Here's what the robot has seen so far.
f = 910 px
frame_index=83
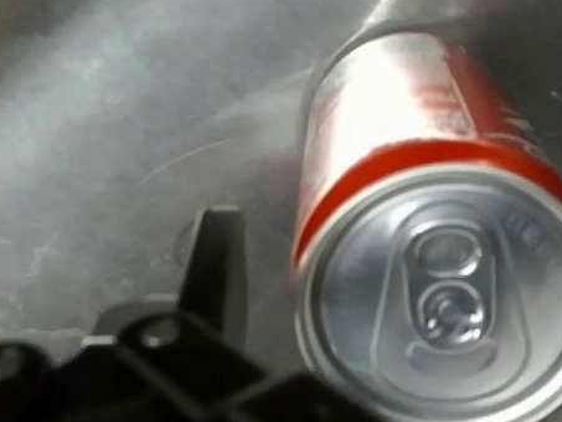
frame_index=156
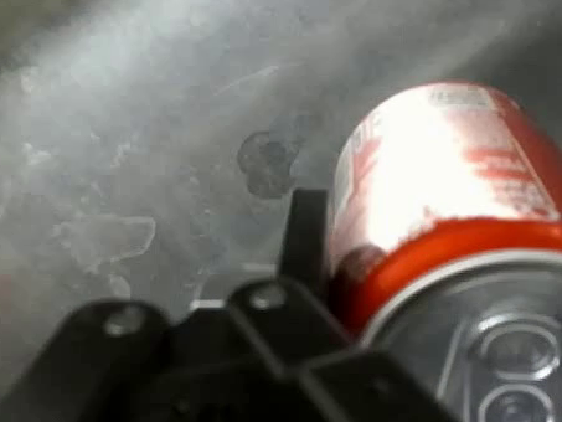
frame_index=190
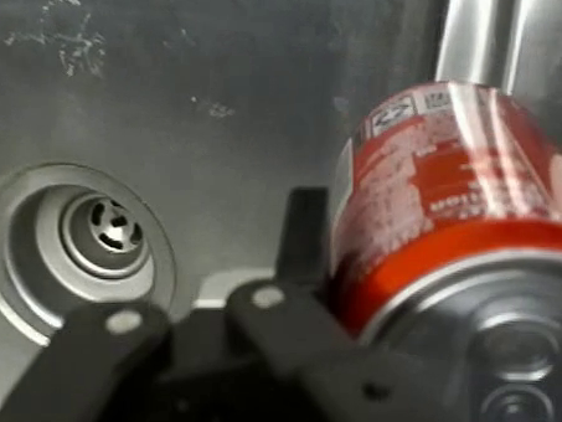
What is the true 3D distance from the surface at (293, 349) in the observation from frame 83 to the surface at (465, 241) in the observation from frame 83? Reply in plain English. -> Between the surface at (293, 349) in the observation from frame 83 and the surface at (465, 241) in the observation from frame 83, the distance is 12.3 cm.
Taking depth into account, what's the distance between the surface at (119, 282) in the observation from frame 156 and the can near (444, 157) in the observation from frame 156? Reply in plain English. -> The Euclidean distance from the surface at (119, 282) in the observation from frame 156 to the can near (444, 157) in the observation from frame 156 measures 17.5 cm.
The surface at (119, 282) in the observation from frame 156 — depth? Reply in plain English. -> Along the camera's viewing axis, the surface at (119, 282) in the observation from frame 156 is 32.0 cm out.
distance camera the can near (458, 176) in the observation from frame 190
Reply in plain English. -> The estimated depth of the can near (458, 176) in the observation from frame 190 from the camera is 15.9 cm.
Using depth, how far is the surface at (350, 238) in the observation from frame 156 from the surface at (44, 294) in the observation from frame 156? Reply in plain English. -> In the real scene, the surface at (350, 238) in the observation from frame 156 and the surface at (44, 294) in the observation from frame 156 are separated by 18.5 cm, point to point.
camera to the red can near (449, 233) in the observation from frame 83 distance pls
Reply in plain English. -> Looking through the camera, the red can near (449, 233) in the observation from frame 83 is about 15.5 cm away.
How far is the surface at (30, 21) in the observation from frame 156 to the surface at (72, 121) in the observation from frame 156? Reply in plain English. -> The real-world distance between the surface at (30, 21) in the observation from frame 156 and the surface at (72, 121) in the observation from frame 156 is approximately 3.4 cm.
